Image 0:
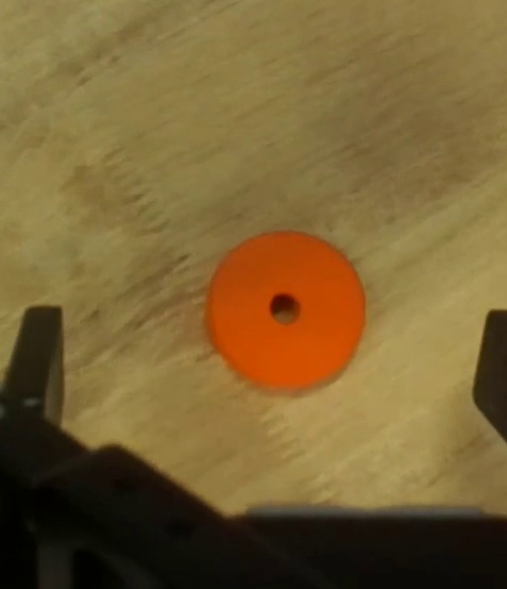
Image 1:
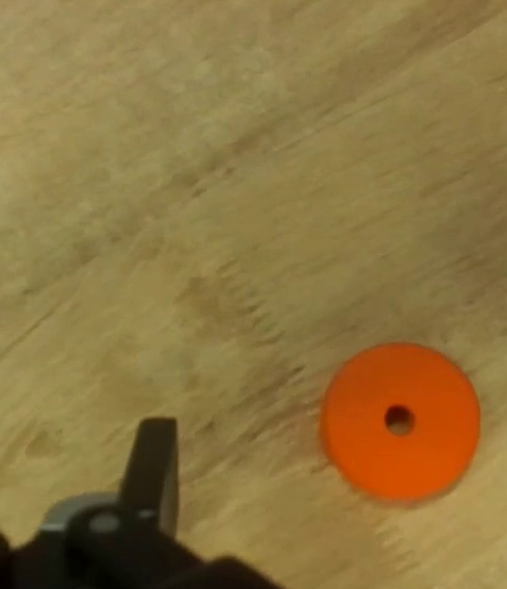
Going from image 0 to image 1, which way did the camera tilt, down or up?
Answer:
Up.
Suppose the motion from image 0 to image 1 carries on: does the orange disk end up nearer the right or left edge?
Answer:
Right.
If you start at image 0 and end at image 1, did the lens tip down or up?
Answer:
Up.
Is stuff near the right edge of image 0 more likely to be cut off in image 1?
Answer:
Yes.
